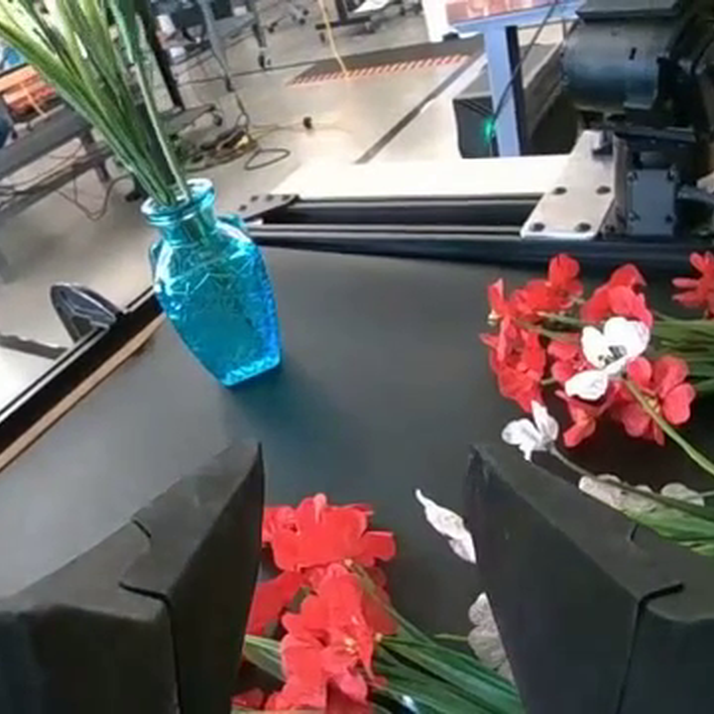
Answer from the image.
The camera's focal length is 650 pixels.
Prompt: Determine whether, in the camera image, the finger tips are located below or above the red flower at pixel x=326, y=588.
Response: Above

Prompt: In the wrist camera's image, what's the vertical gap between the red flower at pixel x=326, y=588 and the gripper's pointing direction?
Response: Down 101 millimetres

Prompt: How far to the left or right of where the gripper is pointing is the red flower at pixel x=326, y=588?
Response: Left 6 millimetres

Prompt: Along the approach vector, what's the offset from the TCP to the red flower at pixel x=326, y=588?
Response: 94 millimetres

